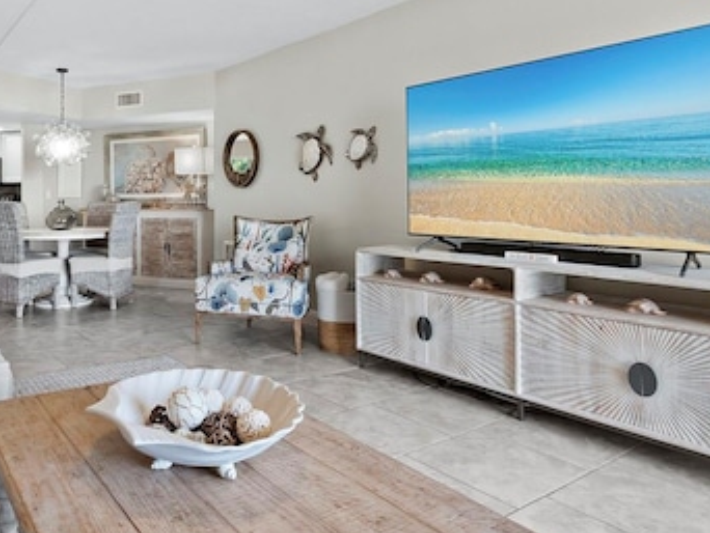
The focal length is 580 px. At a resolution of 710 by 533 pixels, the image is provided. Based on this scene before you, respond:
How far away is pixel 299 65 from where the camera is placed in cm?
472

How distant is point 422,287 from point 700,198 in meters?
1.30

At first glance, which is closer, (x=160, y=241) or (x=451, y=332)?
(x=451, y=332)

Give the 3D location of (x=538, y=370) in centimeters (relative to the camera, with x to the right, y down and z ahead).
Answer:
(79, 44, 294)

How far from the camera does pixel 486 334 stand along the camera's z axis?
311 cm

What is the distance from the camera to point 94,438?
137 cm

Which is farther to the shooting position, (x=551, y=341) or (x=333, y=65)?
(x=333, y=65)

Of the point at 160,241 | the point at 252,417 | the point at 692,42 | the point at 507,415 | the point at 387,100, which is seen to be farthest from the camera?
the point at 160,241

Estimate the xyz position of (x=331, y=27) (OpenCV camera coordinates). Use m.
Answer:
(-0.20, -1.87, 4.39)

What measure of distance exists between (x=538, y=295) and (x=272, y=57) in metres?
3.16

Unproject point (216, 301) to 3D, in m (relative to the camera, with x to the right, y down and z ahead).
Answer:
(-1.01, 0.24, 4.09)

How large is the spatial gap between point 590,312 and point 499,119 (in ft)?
3.62

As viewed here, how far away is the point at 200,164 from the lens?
19.8ft

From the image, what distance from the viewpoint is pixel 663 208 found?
278 cm

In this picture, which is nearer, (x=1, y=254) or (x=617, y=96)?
(x=617, y=96)

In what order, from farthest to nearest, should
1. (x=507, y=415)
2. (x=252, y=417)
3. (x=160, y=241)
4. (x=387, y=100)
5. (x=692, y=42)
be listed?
(x=160, y=241)
(x=387, y=100)
(x=507, y=415)
(x=692, y=42)
(x=252, y=417)

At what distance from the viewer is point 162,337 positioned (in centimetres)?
430

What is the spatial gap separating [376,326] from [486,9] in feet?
6.53

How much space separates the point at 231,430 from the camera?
4.38ft

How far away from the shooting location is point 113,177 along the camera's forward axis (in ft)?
22.6

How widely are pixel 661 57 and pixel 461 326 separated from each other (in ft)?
4.95

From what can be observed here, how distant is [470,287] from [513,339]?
1.36 ft

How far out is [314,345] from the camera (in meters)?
4.28
